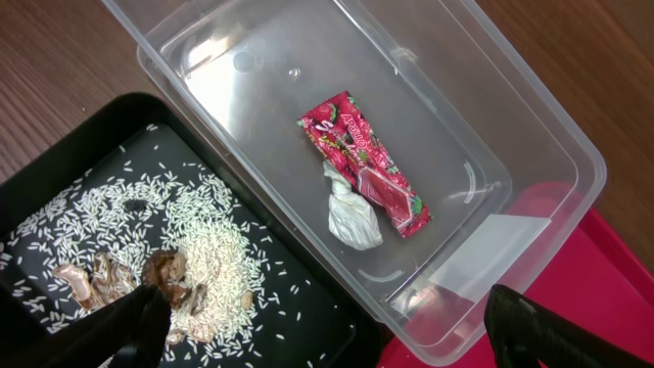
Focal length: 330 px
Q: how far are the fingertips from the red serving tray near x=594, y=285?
About 357mm.
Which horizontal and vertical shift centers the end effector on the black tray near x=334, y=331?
Right 6mm, down 160mm.
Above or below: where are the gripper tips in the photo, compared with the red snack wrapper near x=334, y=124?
Below.
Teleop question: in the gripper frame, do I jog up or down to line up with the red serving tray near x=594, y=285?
Down.
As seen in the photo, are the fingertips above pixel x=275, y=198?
No.
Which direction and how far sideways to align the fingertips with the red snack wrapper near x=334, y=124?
Right 6mm.
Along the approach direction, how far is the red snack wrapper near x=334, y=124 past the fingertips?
About 204mm.
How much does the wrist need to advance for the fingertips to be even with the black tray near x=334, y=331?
About 124mm.
